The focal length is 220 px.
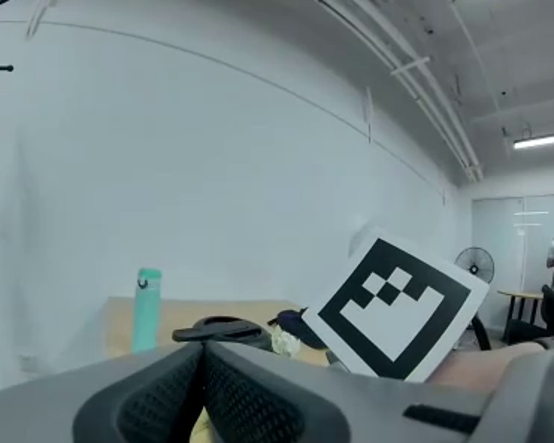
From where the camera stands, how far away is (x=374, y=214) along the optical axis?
7.556ft

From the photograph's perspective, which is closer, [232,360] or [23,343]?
[232,360]

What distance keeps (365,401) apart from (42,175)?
1196 millimetres

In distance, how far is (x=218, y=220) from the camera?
3.960ft

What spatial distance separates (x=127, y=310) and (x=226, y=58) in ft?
5.12

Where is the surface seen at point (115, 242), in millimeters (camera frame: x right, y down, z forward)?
(-721, 94, 847)

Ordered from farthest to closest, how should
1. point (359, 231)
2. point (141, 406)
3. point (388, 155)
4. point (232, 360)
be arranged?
point (388, 155) > point (359, 231) > point (232, 360) > point (141, 406)

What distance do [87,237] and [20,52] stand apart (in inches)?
42.51

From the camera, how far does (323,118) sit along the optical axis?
6.071 feet

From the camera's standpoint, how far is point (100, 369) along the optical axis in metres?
0.06

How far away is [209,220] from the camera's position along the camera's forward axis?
3.845 feet

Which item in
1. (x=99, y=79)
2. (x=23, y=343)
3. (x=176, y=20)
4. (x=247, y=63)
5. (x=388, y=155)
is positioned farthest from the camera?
(x=388, y=155)

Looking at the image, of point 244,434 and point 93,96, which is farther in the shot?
point 93,96

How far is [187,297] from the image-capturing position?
107.1 centimetres

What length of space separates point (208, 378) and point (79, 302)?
107.6 centimetres

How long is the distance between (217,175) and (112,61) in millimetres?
856

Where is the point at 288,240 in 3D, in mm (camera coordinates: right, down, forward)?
(81, 128, 1544)

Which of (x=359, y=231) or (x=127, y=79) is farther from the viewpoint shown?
(x=359, y=231)

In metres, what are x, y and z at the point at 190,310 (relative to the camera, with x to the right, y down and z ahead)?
(-0.361, 0.398, 0.895)

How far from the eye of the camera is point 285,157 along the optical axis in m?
1.55

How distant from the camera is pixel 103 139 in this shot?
0.82 metres

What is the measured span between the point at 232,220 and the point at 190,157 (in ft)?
1.37

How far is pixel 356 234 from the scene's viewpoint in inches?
81.87
